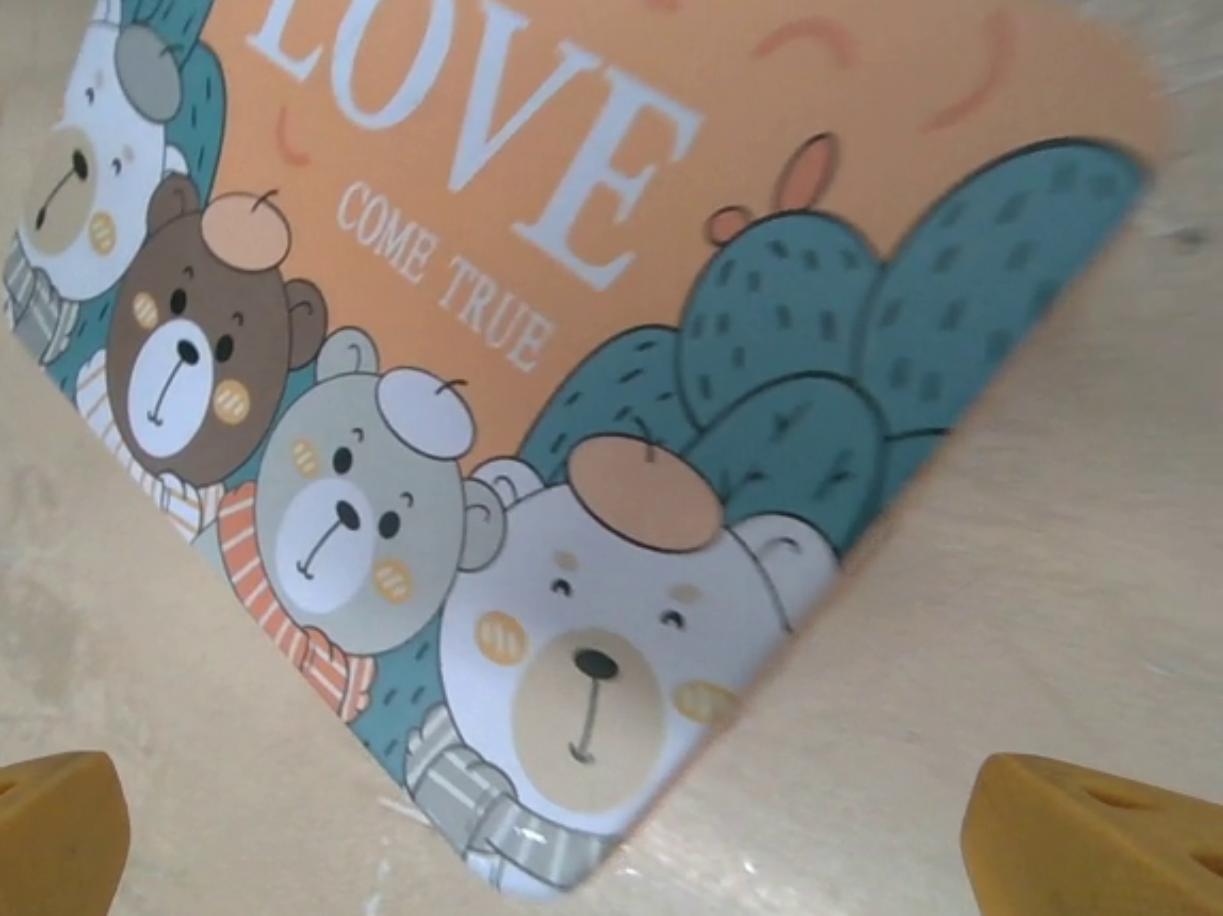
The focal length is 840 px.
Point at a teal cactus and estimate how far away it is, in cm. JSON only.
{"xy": [618, 390], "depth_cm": 10.6}
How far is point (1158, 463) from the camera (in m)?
0.14
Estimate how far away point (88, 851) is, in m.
0.09
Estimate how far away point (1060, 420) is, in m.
0.14
